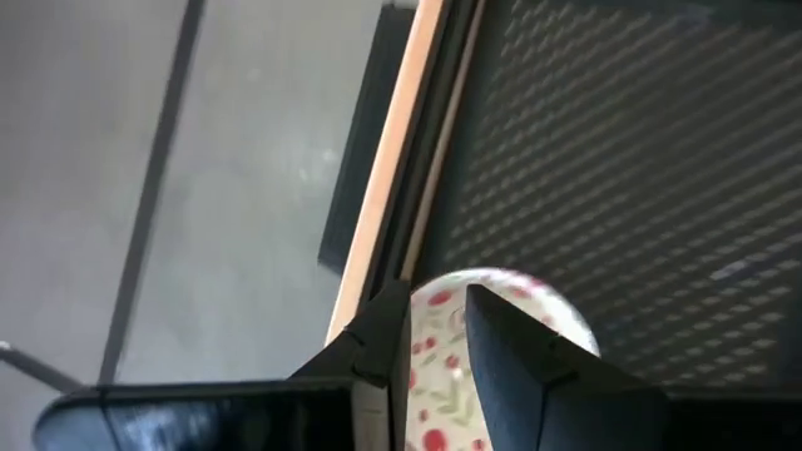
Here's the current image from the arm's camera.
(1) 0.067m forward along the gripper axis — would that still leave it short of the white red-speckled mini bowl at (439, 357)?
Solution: Yes.
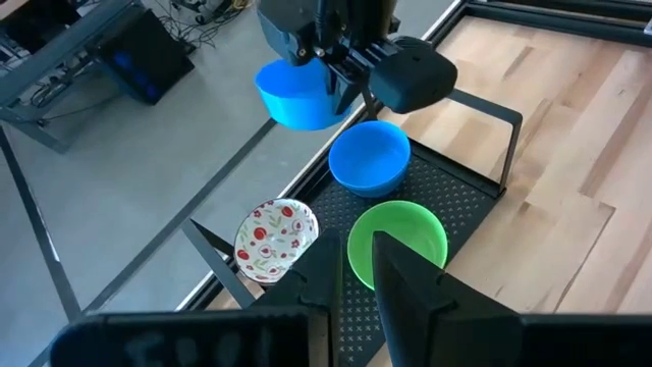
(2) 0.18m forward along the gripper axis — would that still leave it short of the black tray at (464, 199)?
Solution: Yes.
